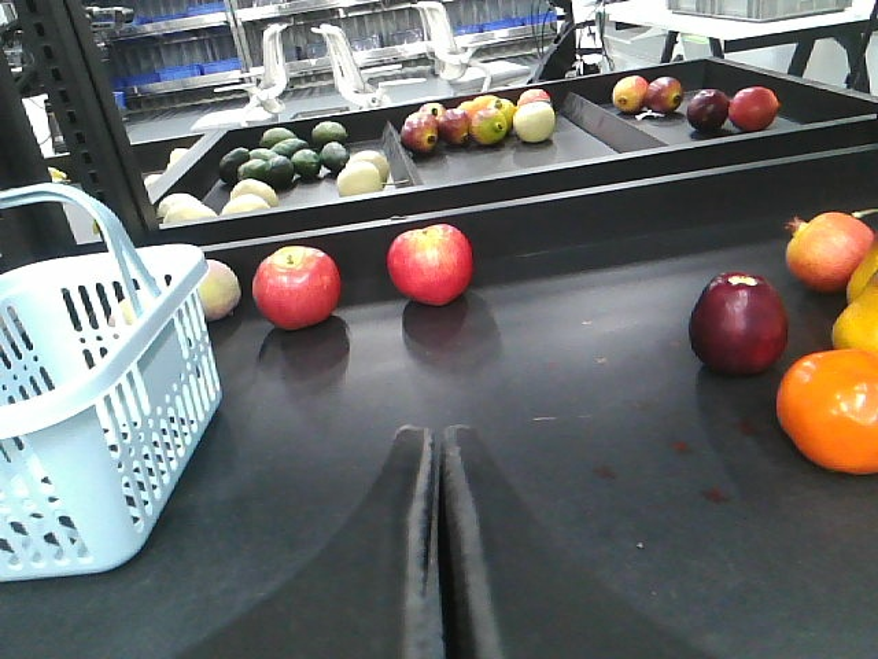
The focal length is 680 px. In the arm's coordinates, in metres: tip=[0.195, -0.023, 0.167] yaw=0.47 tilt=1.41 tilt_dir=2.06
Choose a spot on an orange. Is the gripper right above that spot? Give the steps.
Orange: at (832, 411)
Spot straight below the gripper: below the image
Error right in the image ~ 0.241 m
Error up in the image ~ 0.262 m
Image right, in the arm's axes = (cos(yaw), sin(yaw)) = (cos(0.47), sin(0.47)) = (0.892, 0.453)
Image up, in the arm's axes = (-sin(yaw), cos(yaw)) = (-0.453, 0.892)
Move = error right * image right + error up * image up = 0.241 * (0.892, 0.453) + 0.262 * (-0.453, 0.892) = (0.096, 0.343) m
Goal = tip + move = (0.195, -0.023) + (0.096, 0.343) = (0.291, 0.320) m
Length of the move = sqrt(0.096**2 + 0.343**2) = 0.356 m
Lined up (within 0.02 m)? 0.356 >= 0.02, so no
